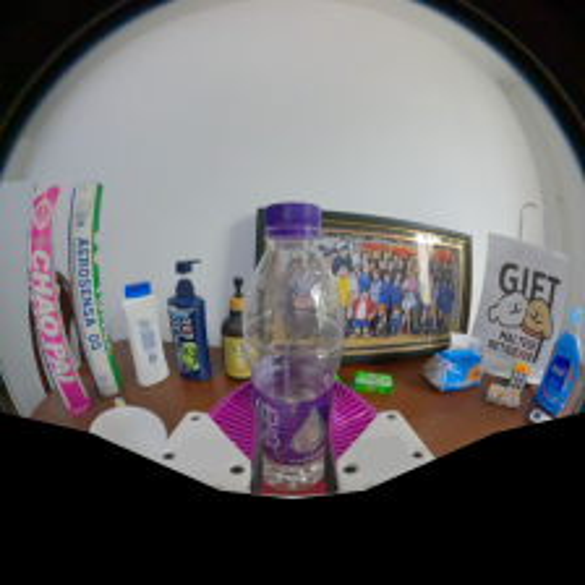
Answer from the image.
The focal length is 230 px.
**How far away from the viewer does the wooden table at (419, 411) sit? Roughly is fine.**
33 centimetres

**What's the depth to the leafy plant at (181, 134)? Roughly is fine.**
I don't see the leafy plant anywhere in the frame.

